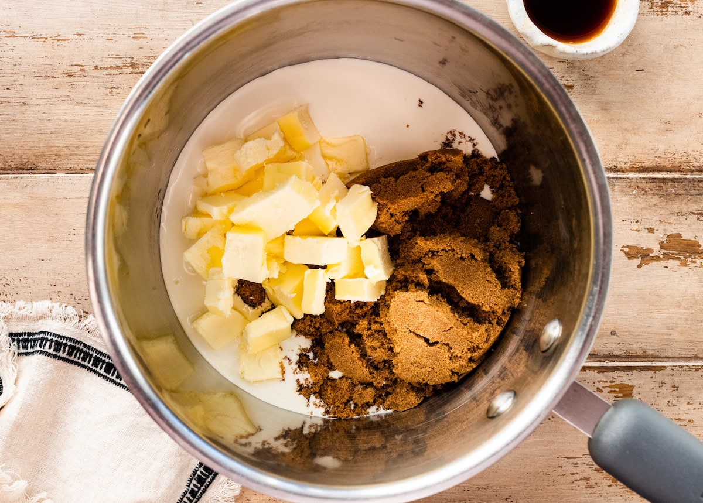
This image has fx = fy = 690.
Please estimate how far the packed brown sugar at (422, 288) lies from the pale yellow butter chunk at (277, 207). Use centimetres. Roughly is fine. Approximately 7 cm.
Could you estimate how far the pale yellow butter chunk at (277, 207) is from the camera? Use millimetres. Estimated at 286 mm.
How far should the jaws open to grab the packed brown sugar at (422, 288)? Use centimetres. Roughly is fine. The packed brown sugar at (422, 288): about 9 cm.
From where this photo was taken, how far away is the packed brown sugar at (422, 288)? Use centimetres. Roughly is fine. About 29 cm from the camera.
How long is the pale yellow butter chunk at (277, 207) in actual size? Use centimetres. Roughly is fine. Around 4 cm, longest side.
